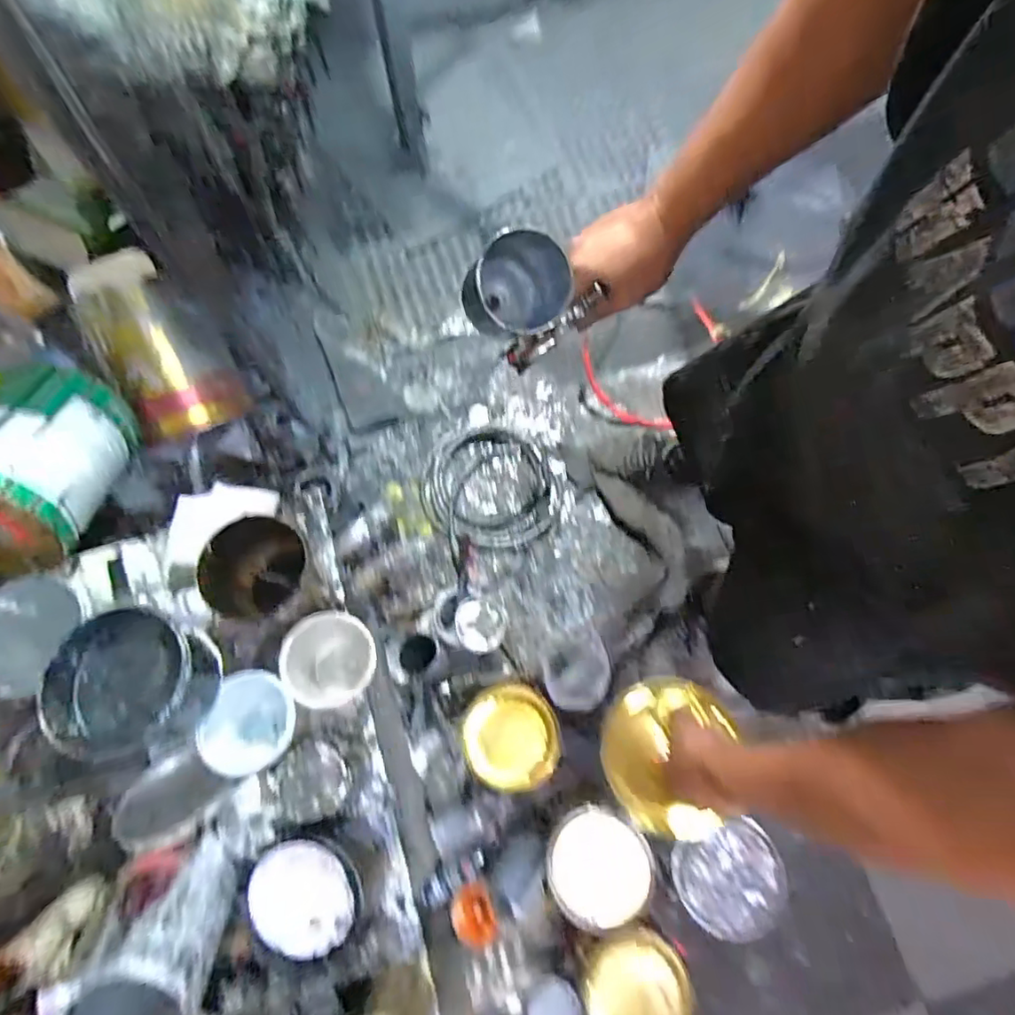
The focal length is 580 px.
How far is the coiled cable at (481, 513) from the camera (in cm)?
129.7
